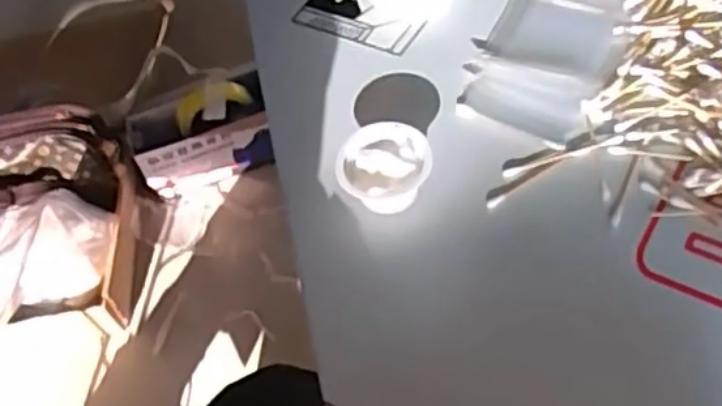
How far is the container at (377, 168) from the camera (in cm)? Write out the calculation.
Endpoints: (335, 167), (432, 167)
Actual size: about 5.6 cm
Size in pixels = 432 - 335 = 97 px
Focal length: about 800 px
Distance = focal length * actual size / size in pixels = 800 * 5.6 / 97 = 46.2 cm
